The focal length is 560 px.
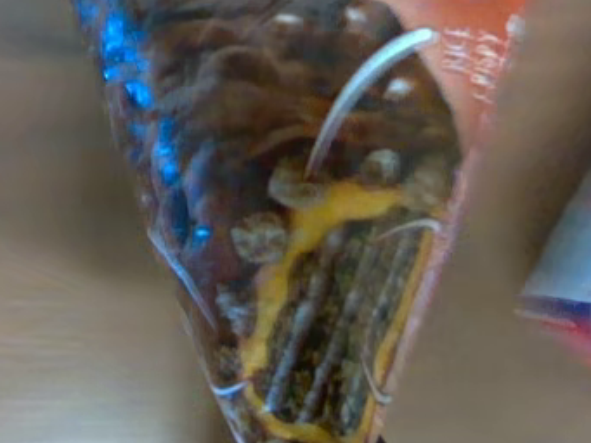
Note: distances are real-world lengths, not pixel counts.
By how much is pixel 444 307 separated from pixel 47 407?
0.431ft

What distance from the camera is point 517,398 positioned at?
0.201m

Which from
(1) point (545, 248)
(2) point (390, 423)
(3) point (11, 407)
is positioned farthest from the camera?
(1) point (545, 248)

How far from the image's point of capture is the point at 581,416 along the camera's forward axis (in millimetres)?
207

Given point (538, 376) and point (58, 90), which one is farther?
point (538, 376)

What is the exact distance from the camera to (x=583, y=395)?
0.683ft

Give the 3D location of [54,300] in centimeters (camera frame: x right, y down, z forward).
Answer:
(-7.1, 2.3, 16.5)

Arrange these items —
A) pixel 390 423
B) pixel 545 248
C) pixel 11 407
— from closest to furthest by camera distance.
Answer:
pixel 11 407 < pixel 390 423 < pixel 545 248

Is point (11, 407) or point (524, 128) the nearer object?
point (11, 407)

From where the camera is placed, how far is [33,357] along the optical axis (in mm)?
163

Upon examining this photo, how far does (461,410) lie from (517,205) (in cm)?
7.8

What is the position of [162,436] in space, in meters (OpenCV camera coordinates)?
(-0.041, 0.066, 0.170)

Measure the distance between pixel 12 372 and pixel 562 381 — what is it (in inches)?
7.35

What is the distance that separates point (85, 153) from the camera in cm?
17.1

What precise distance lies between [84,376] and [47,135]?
2.86 inches

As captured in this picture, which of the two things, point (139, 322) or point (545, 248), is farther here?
point (545, 248)

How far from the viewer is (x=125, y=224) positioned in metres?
0.173

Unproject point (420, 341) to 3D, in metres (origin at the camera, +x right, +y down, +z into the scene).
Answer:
(0.043, 0.042, 0.194)

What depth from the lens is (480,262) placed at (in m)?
0.202

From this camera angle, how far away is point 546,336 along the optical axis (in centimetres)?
20.7

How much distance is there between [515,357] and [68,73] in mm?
179

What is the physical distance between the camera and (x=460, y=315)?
19.8cm

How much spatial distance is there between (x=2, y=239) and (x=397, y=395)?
13.4 cm
